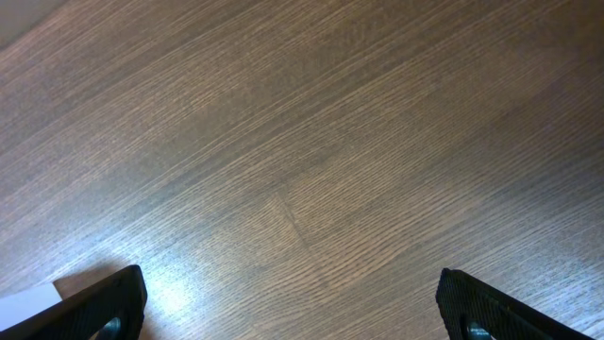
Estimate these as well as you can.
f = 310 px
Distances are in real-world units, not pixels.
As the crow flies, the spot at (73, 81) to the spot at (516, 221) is 43.7 cm.
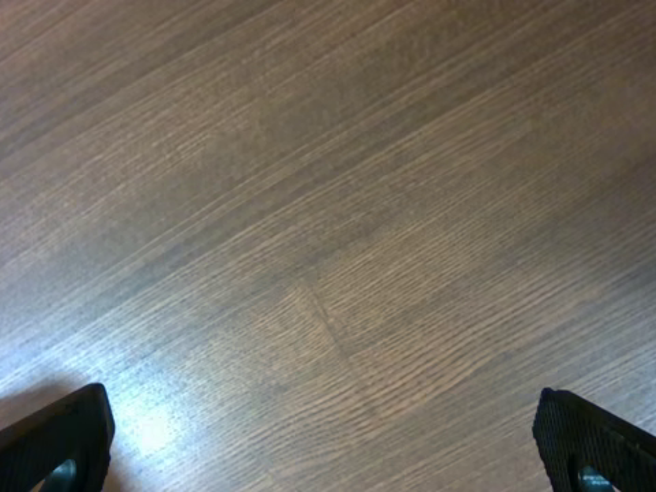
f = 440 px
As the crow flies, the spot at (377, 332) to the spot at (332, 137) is 12.5 cm.
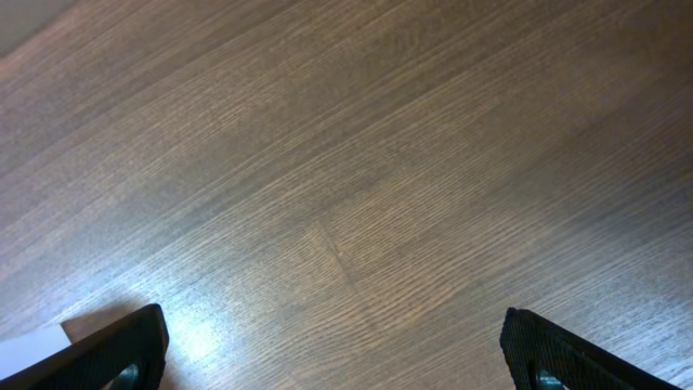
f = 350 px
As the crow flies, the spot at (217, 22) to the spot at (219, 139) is 10.4 cm.
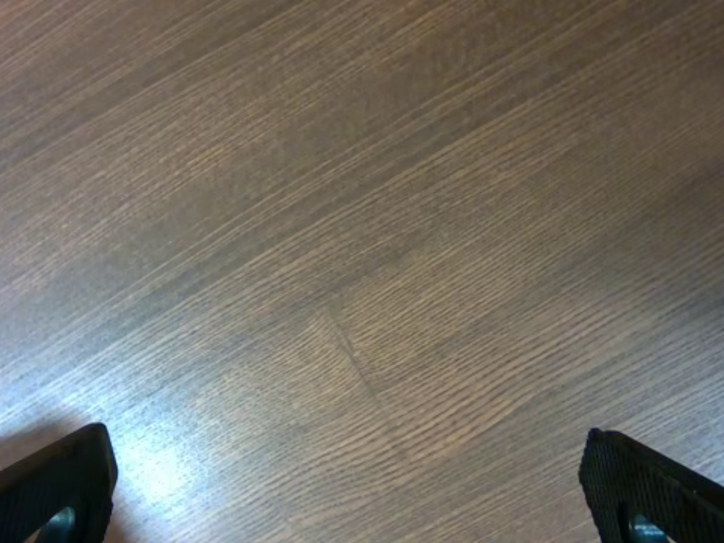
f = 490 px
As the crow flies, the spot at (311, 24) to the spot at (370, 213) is 12.2 cm.
